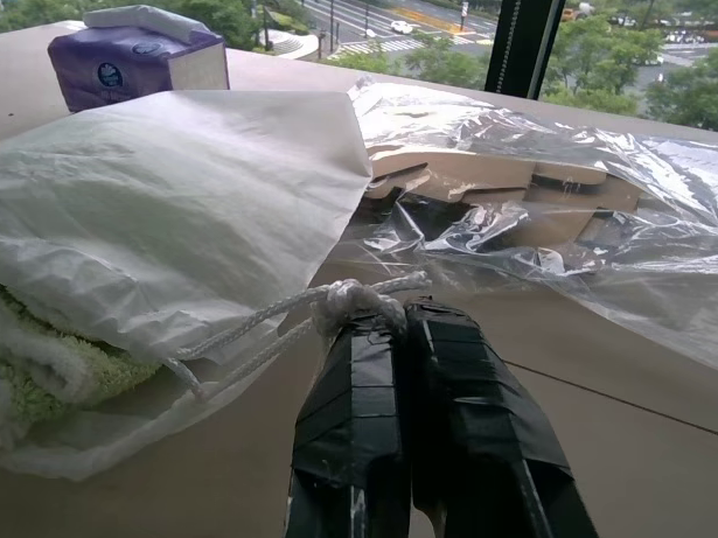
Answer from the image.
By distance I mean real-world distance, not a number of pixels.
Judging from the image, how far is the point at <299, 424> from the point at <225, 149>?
17.1cm.
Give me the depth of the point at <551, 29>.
70.6cm.
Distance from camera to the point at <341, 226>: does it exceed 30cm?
No.
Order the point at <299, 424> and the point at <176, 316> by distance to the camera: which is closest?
The point at <299, 424>.
